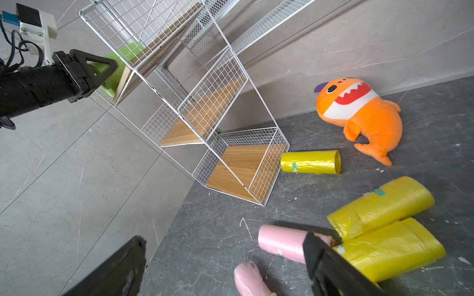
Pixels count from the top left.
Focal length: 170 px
Reading across the image the way English is read, which one comes earlier, the yellow roll at (x=402, y=198) or the pink roll at (x=280, y=241)?
Answer: the pink roll
In the camera view, does sliding the yellow roll at (x=402, y=198) toward the pink roll at (x=280, y=241) mean moving it right or left?
Answer: left
